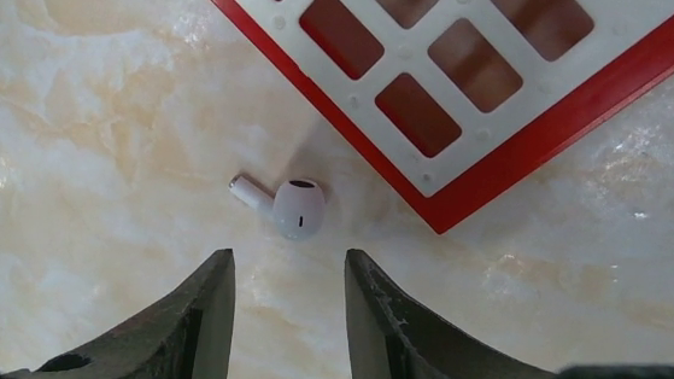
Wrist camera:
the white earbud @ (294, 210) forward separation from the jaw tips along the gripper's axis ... 1cm
